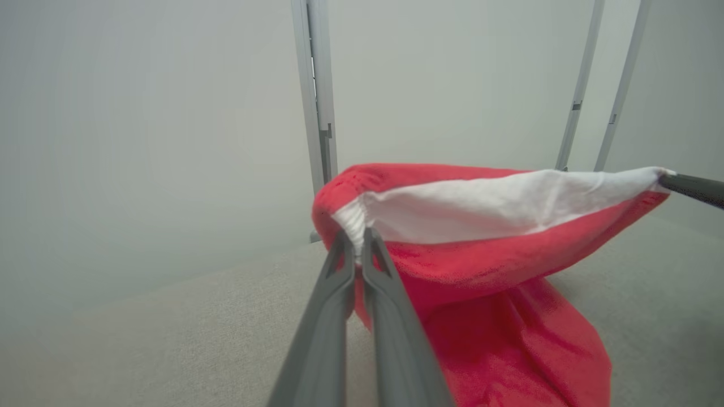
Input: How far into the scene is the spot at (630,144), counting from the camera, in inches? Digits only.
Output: 36.7
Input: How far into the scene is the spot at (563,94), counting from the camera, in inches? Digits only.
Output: 38.7
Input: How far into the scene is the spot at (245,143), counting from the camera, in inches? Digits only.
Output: 22.5
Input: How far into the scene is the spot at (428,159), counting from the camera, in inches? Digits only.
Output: 31.9
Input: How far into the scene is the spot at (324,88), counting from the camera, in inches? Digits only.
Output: 24.1
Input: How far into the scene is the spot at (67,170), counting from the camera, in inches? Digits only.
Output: 17.7
